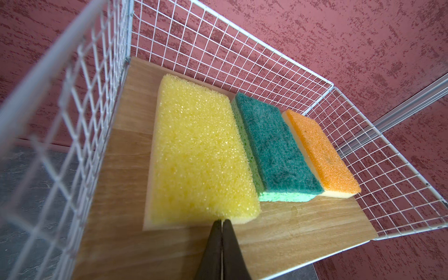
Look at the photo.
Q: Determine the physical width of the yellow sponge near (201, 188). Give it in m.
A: 0.072 m or so.
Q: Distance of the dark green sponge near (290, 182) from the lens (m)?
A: 0.132 m, roughly.
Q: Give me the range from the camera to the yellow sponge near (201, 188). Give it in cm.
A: Somewhere near 9.6 cm.
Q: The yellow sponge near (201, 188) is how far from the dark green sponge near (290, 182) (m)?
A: Just about 0.078 m.
